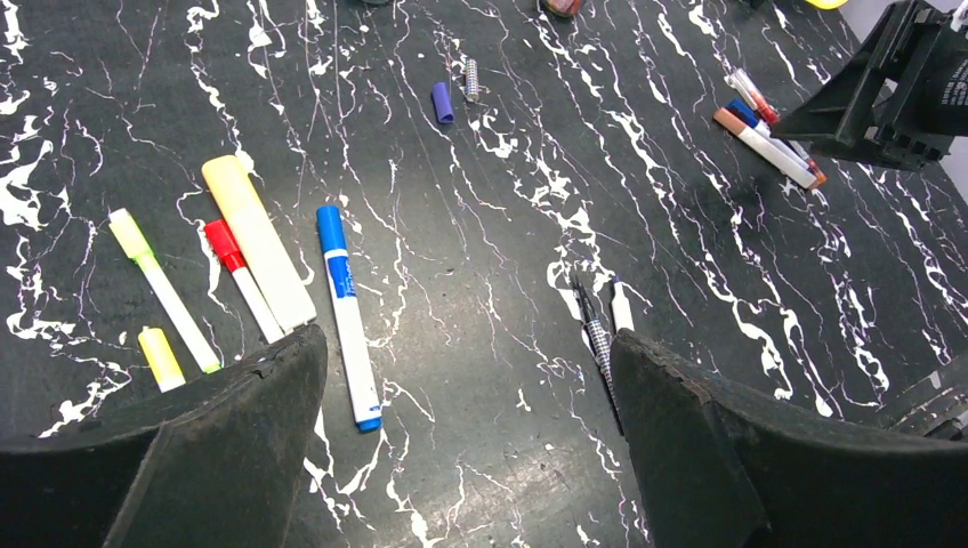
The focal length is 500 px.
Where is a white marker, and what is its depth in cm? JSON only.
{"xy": [364, 399], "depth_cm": 29.2}
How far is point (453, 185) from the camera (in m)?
0.371
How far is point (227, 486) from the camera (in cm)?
8.9
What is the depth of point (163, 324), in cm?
28.5
